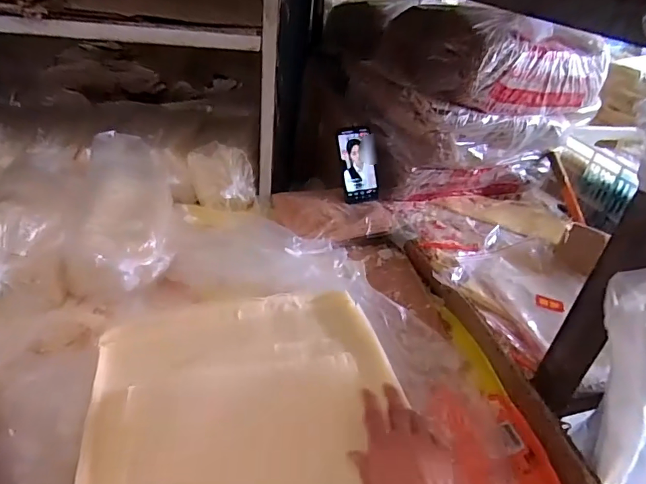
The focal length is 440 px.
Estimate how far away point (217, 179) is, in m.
0.872
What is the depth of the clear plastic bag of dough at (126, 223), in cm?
74.8
